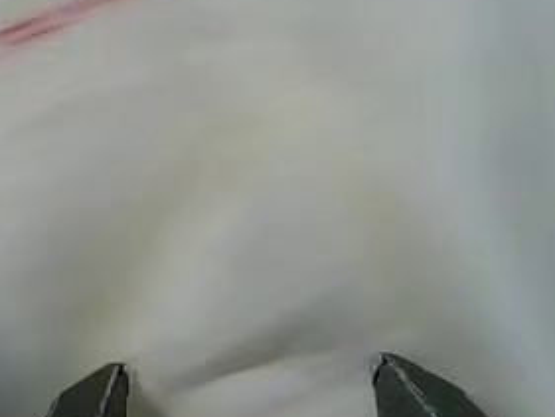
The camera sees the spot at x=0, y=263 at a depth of 124 mm.
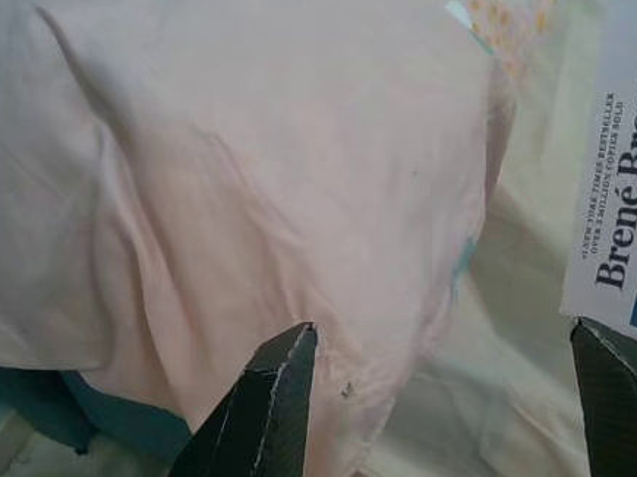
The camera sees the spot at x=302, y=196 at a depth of 216 mm.
